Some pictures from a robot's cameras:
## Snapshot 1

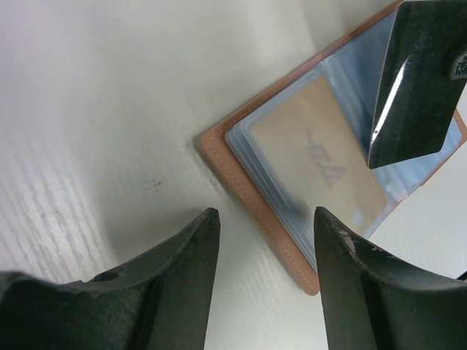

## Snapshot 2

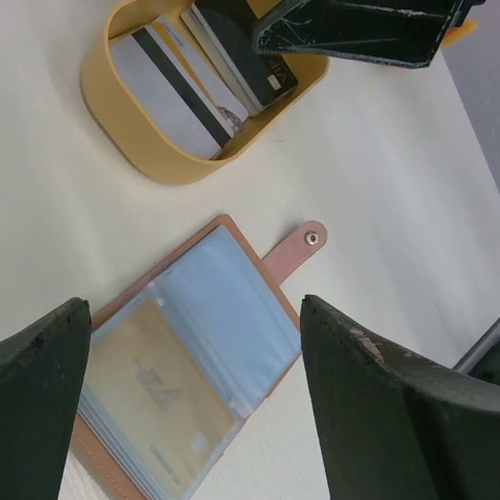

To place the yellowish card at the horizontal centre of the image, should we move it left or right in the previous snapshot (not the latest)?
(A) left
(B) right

(A) left

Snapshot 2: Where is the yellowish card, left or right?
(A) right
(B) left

(B) left

